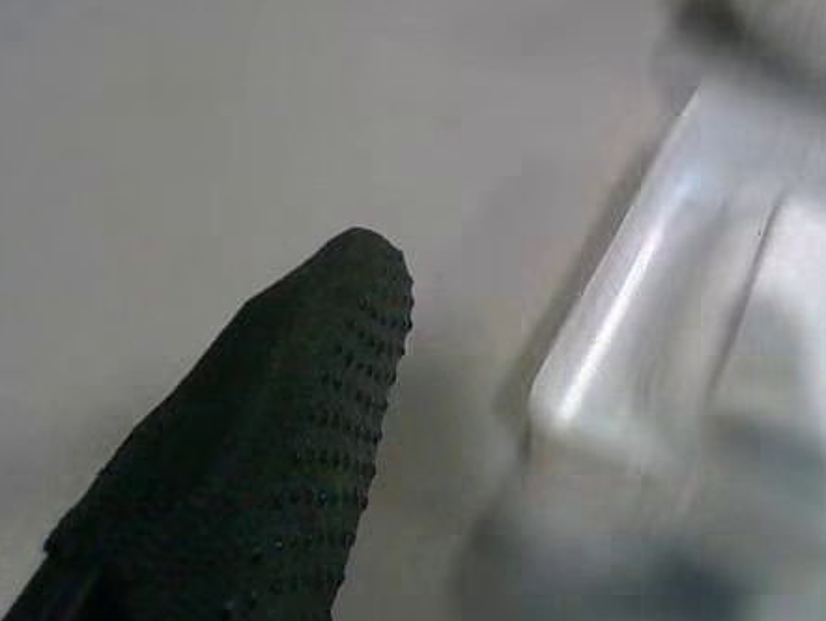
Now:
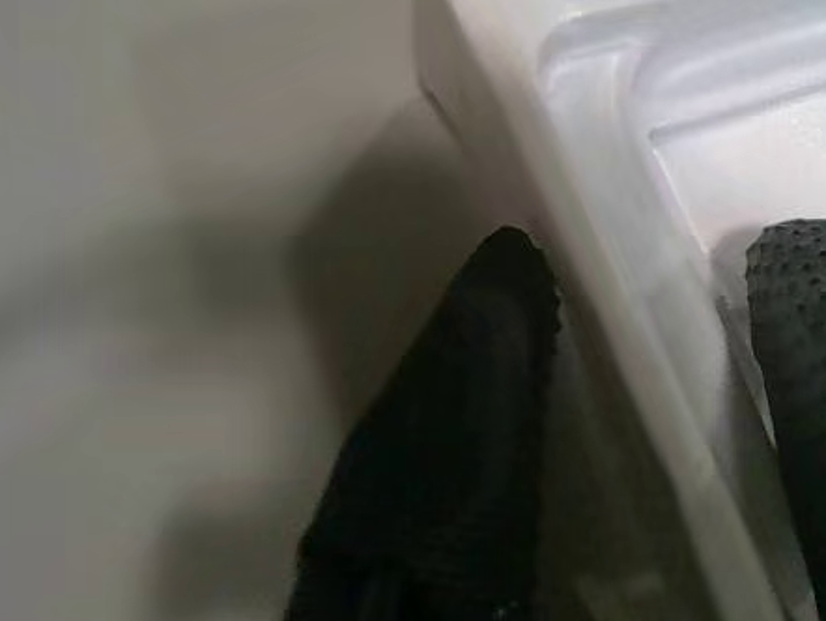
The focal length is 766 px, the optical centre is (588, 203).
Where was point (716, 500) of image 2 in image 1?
out of view
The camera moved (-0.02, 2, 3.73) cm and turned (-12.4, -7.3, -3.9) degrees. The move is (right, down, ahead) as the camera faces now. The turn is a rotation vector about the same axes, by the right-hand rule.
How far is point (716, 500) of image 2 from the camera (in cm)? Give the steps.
In image 1: out of view, so can't triangulate
Depth ≈ 7.7 cm
